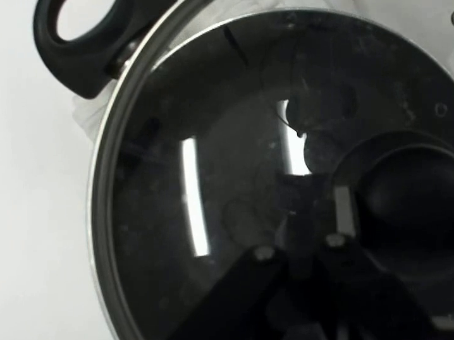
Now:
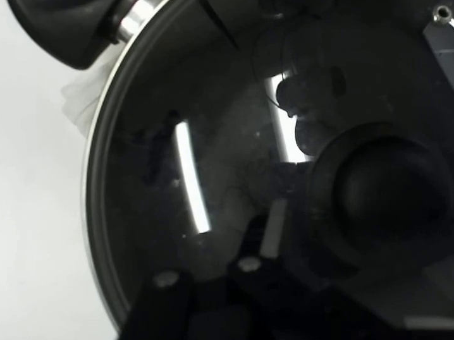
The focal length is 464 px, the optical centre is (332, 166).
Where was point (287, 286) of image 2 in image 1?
on the gripper
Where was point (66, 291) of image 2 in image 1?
[68, 262]
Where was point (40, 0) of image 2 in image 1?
[61, 47]
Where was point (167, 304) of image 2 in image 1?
on the gripper
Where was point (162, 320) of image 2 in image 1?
on the gripper
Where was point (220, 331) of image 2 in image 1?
on the gripper
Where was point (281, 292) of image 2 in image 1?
on the gripper
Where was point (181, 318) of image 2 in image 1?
on the gripper
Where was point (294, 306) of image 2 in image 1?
on the gripper
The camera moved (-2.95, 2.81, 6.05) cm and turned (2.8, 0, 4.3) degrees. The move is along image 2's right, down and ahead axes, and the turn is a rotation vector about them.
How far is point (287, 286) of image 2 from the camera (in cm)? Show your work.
In image 1: it moves with the camera, so can't triangulate
Depth ≈ 10.7 cm
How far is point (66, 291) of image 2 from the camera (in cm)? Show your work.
In image 1: (68, 262)
Lens distortion: small
Without the rotation = (68, 262) rotated by (-2.8, 0, -4.3) degrees = (74, 306)
Disparity in y = 306 - 291 = 15 px
Pixels from centre = 306 - 166 = 140 px
Depth = (focal length · move down - pixels from centre · move ahead) / disparity = (464 · 2.81 - 140 · 6.05) / 15 = (1303.84 - 847) / 15 = 456.84 / 15 = 30.5 cm
